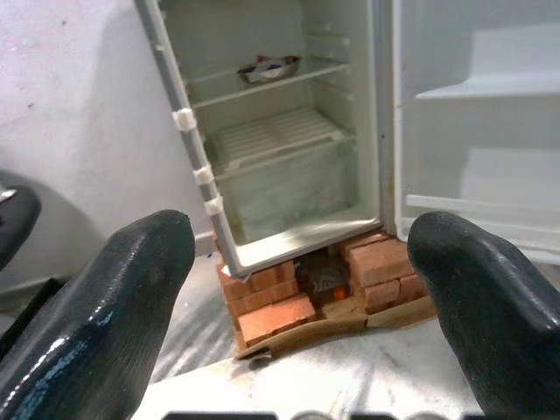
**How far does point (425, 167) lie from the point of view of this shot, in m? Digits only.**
0.809

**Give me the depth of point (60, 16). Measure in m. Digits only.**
0.908

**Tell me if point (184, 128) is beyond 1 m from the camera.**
No

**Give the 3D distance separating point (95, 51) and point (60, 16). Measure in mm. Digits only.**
106

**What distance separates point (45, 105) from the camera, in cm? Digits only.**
99.2

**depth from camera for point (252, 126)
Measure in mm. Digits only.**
1031

